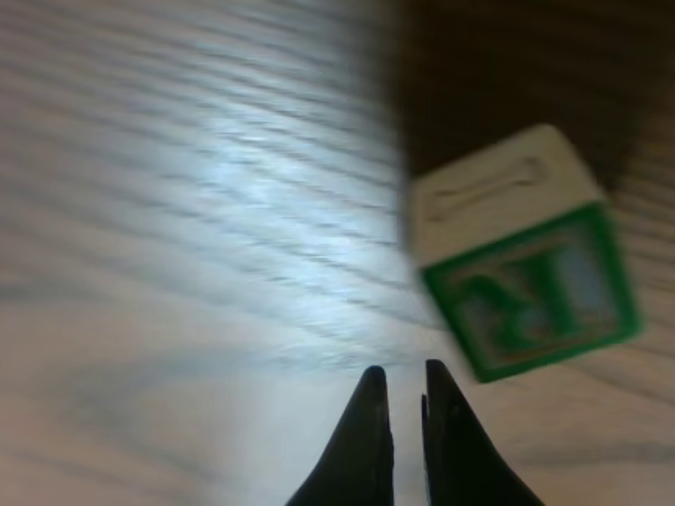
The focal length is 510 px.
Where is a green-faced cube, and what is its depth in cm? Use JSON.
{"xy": [516, 249], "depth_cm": 7.7}
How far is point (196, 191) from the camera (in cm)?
10.7
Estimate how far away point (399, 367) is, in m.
0.128
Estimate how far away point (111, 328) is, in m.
0.127
